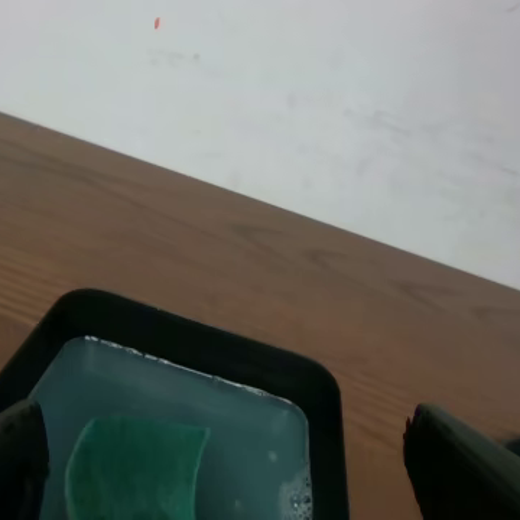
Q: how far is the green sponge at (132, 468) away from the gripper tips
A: Around 15.6 cm
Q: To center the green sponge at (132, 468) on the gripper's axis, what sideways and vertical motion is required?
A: 4.6 cm left, 11.9 cm down
